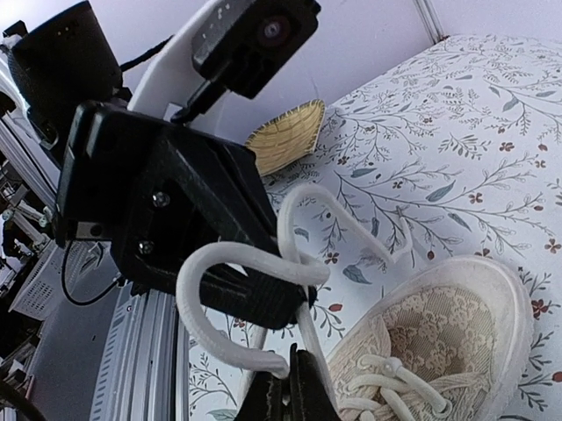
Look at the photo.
Q1. The shoe at [448, 343] and point [199, 362]: how much farther off is the second one in inches?
A1. approx. 5.0 in

Q2. What's the distance from my viewpoint to the flat yellow woven mat at [285, 137] in inches?
A2. approx. 21.3 in

Q3. How far does point [212, 363] lie from the point of view of this shot in inches?
A3. approx. 9.5 in

Q4. Camera-to-point [284, 263] range in inches?
A4. approx. 3.3 in

Q5. Need depth of point [264, 135] from the camera. (Unit: inches)
A5. approx. 22.4 in

Q6. What's the z-distance of point [399, 185] from the camera in inches?
A6. approx. 11.3 in

